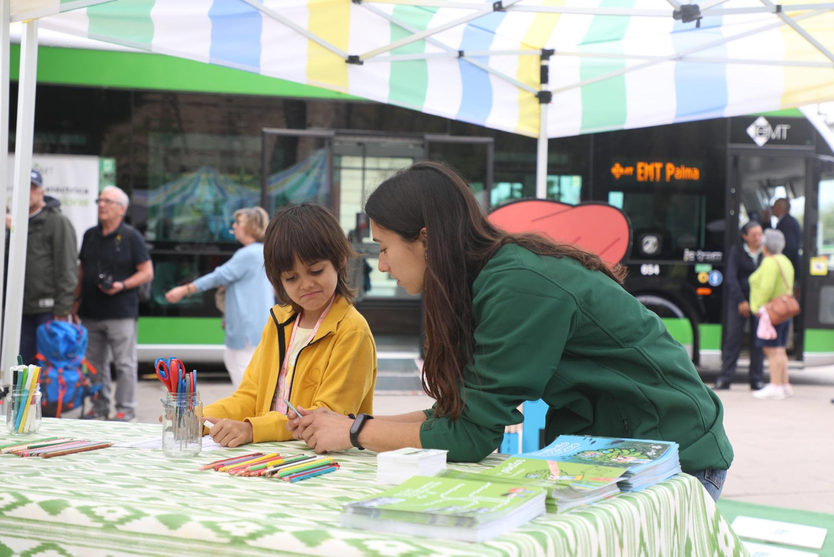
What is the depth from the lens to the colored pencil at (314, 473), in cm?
164.4
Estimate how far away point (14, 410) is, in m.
2.078
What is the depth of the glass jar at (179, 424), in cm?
184.1
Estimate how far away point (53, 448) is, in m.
1.821
